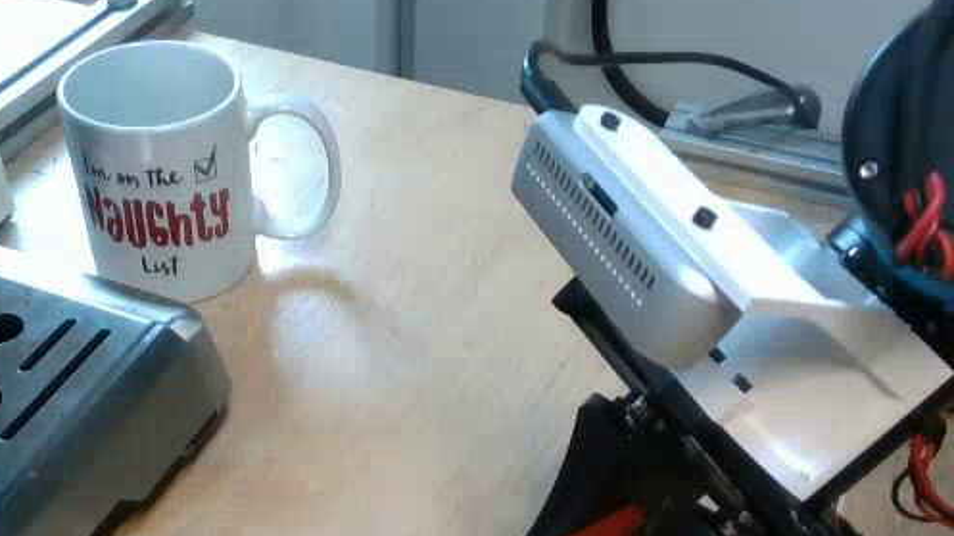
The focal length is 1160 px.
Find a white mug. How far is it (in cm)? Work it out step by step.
Position in the image: (167, 231)
Opposite edges: (178, 44), (234, 283)
Span in pixels = sqrt((234 - 178)^2 + (283 - 44)^2) = 245 px
Physical span ≈ 11.3 cm
Distance = focal length * physical span / span in pixels = 1160 * 11.3 / 245 = 53.5 cm
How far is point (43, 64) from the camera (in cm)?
67.6
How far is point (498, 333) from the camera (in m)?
0.54
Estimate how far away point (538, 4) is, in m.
1.38
